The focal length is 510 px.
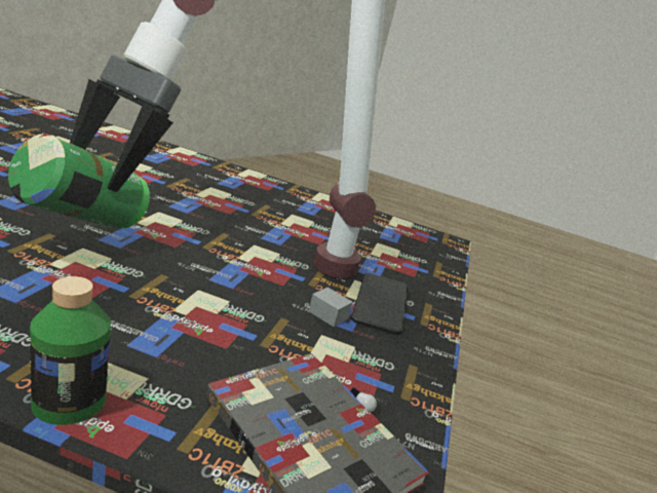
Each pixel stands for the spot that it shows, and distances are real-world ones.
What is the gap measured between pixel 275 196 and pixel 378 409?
647mm

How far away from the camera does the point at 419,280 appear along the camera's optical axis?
0.92 meters

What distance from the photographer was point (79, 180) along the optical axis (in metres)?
0.63

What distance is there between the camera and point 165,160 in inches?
46.62

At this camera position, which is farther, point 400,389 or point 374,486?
point 400,389

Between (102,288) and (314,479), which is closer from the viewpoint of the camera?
(314,479)

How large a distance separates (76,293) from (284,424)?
22.9cm

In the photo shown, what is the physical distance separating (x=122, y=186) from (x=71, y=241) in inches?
6.09

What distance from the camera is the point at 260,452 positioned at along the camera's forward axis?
0.48 metres

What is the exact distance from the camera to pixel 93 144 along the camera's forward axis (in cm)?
117.3

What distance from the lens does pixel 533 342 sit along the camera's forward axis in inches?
106.39

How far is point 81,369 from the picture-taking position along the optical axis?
463mm

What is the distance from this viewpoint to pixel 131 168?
26.39 inches

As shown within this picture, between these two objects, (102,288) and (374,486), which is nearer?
(374,486)

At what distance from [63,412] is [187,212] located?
0.53m

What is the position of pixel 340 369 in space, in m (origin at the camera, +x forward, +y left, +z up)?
(0.641, -0.015, -0.153)

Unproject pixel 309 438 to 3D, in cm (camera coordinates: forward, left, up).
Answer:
(50.7, 1.8, -18.8)
